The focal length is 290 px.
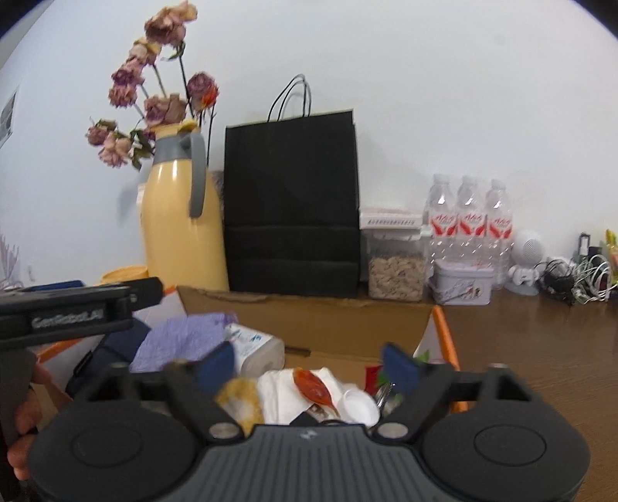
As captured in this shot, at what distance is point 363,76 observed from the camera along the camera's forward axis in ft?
1.612

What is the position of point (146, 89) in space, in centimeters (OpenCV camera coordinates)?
(-47.0, -54.5, 58.7)

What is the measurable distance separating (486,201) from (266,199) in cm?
44.1

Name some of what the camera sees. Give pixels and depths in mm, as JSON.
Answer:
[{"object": "orange-red sachet", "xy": [313, 388], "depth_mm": 170}, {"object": "white pack", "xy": [254, 347], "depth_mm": 263}, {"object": "open cardboard box", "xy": [309, 320], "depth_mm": 317}, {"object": "white cap", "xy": [357, 405], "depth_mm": 174}, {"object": "small tin", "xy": [461, 285], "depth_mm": 441}]

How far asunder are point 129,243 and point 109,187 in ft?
0.669

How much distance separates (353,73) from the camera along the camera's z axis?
0.493 meters

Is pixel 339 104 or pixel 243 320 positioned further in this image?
pixel 339 104

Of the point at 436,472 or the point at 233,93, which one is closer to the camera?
the point at 436,472

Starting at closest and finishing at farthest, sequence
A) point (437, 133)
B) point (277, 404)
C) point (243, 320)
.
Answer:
point (277, 404)
point (243, 320)
point (437, 133)

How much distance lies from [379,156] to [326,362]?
17.00 inches

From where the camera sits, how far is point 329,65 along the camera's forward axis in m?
0.497

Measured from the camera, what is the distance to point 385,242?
0.457m

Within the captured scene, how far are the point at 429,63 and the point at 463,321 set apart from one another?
53.0 cm

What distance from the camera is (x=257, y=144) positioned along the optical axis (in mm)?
485

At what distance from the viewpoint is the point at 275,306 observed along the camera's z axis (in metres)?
0.324

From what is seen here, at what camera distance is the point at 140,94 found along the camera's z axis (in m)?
0.597

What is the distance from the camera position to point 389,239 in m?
0.448

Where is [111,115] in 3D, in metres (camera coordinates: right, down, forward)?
(-0.632, -0.518, 0.634)
